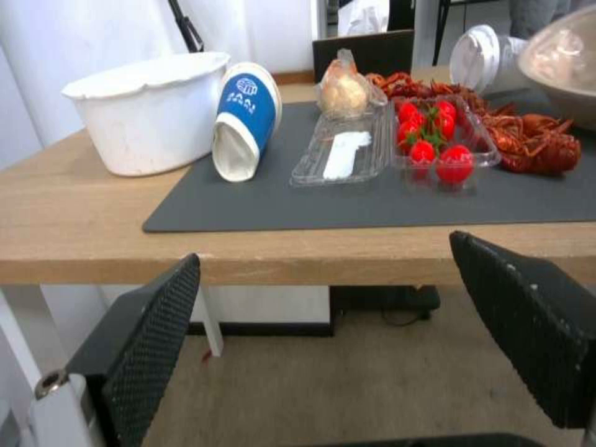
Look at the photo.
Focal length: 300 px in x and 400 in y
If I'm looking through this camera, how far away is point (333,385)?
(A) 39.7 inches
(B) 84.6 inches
(A)
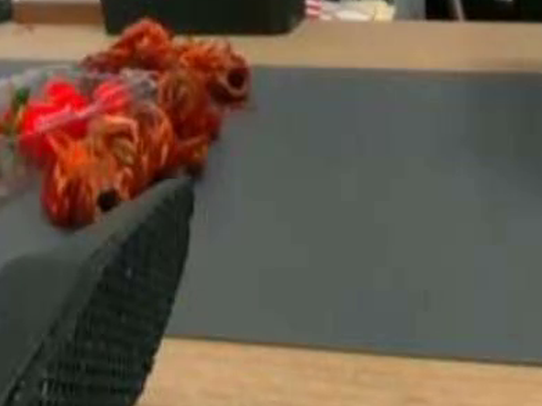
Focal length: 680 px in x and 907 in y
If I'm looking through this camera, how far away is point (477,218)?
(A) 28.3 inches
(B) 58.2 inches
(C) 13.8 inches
(C)
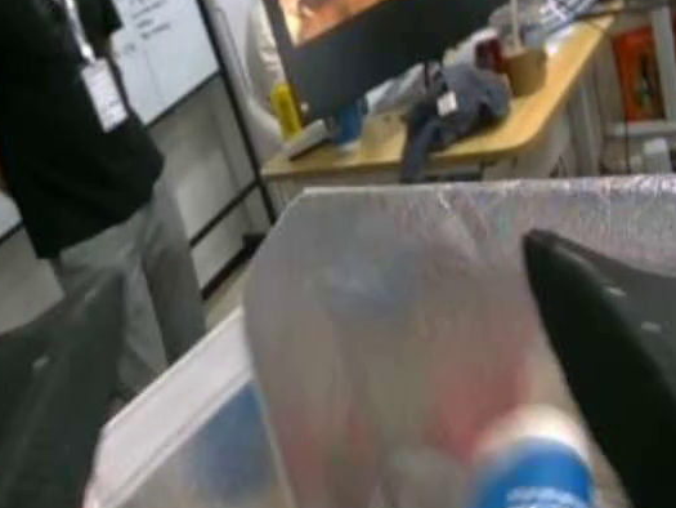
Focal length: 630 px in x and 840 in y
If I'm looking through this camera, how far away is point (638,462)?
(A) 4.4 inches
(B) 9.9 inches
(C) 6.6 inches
(A)
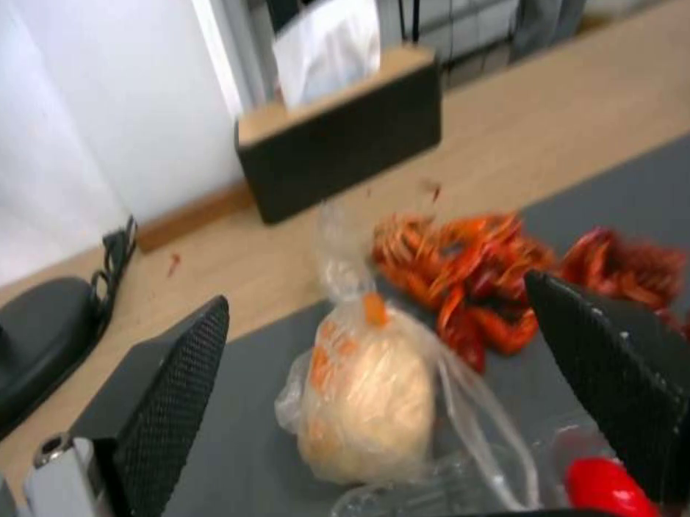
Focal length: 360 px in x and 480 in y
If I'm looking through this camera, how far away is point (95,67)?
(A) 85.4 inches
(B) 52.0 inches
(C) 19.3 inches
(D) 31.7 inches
(C)
